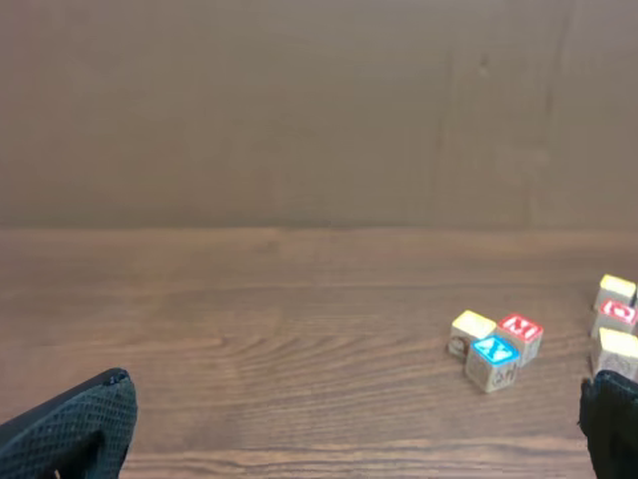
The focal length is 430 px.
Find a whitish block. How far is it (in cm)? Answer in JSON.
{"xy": [617, 354], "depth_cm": 35.4}
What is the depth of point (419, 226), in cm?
65.4
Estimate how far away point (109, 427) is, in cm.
7.6
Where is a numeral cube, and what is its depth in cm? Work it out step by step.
Position in the image: (517, 330)
Edge pixels: (508, 315), (536, 354)
Size in pixels = sqrt((536 - 508)**2 + (354 - 315)**2) = 48 px
Real size ~ 4.0 cm
Depth = focal length * real size / size in pixels = 430 * 4.0 / 48 = 35.8 cm
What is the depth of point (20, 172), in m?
0.614
